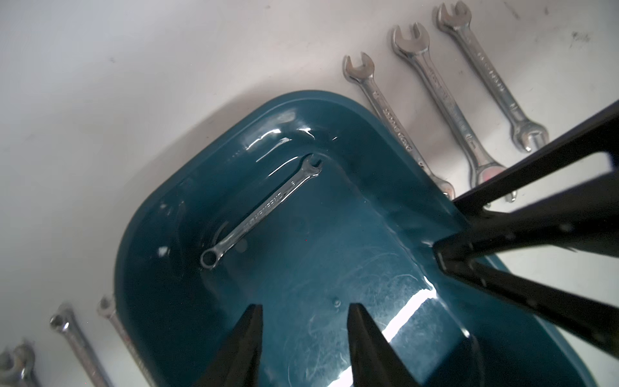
[INFO] the wrench at column 261, row 211 forward distance from tips along the approach axis: 85 millimetres
[INFO] the wrench at column 261, row 211 lateral side vs the fingertips: left
